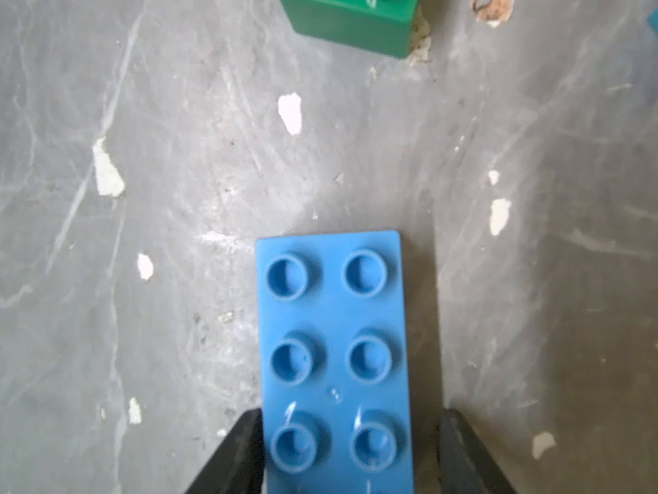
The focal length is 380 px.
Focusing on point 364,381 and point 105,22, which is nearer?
point 364,381

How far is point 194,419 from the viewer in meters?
0.11

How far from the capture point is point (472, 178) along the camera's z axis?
97 millimetres

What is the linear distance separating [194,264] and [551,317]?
0.10 meters

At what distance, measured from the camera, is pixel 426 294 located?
3.94 inches

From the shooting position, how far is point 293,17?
0.297ft

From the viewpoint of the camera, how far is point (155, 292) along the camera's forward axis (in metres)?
0.11

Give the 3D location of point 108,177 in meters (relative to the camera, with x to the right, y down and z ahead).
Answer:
(-0.063, -0.019, 0.110)

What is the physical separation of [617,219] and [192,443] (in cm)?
12.4

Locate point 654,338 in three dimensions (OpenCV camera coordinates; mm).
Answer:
(81, 21, 94)

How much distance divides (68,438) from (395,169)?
0.12 meters

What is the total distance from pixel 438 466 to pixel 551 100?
0.303ft

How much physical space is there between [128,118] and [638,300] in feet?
0.47

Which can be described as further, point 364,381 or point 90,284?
point 90,284

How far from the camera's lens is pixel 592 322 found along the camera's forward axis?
0.10m

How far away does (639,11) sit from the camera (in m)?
0.09

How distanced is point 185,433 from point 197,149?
0.07 m

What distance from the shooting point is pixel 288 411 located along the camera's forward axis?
0.09m

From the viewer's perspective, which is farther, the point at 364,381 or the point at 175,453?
the point at 175,453

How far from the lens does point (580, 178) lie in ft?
0.31

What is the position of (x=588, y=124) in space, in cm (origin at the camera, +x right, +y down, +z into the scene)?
(6.6, -2.9, 9.3)
